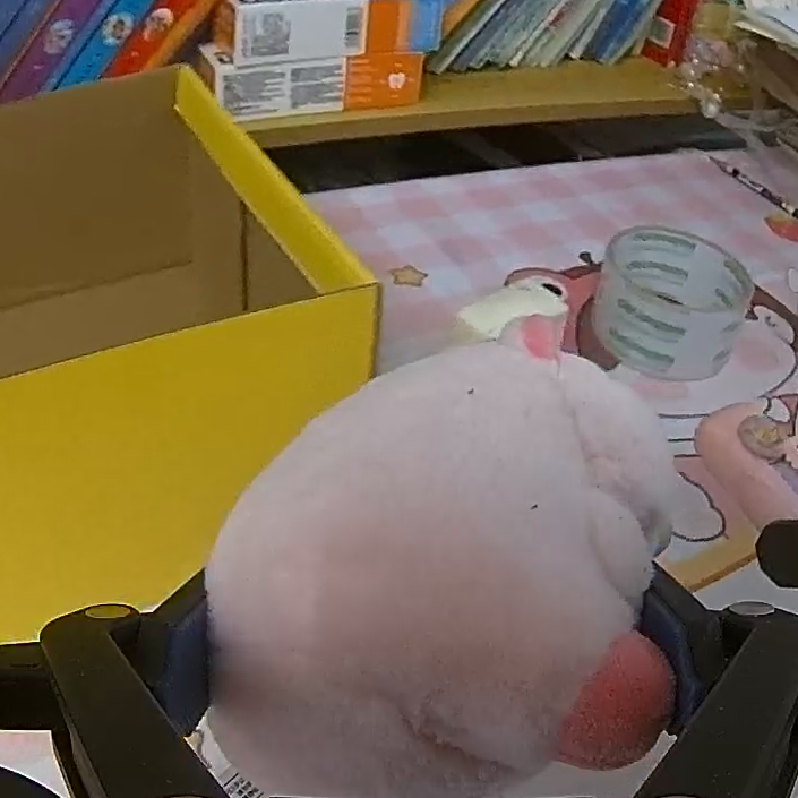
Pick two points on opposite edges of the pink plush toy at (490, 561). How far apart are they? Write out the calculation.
Real span ≈ 6.8 cm
Edge pixels: (204, 569), (657, 557)
Apparent span = √((657 - 204)² + (569 - 557)²) = 453 px
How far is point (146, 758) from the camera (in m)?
0.068
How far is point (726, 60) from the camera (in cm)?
70.8
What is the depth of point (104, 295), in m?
0.422
